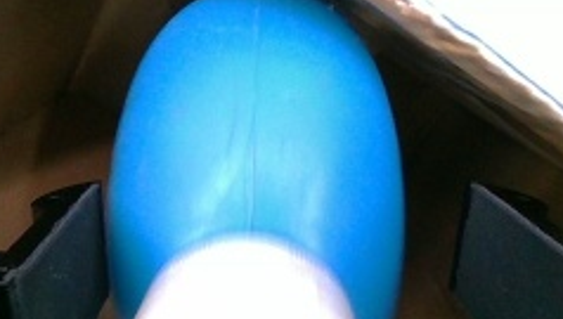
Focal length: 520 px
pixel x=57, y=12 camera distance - 17 centimetres.
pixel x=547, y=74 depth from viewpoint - 25 centimetres.
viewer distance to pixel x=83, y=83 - 23 centimetres.
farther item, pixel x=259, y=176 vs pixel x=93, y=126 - Pixel x=93, y=126.
